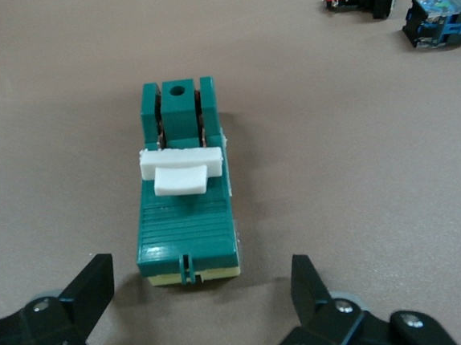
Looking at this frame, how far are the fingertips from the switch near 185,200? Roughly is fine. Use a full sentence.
The distance from the fingertips to the switch near 185,200 is 4 cm.
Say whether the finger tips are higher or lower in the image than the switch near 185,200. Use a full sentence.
In the image, the finger tips appear lower than the switch near 185,200.
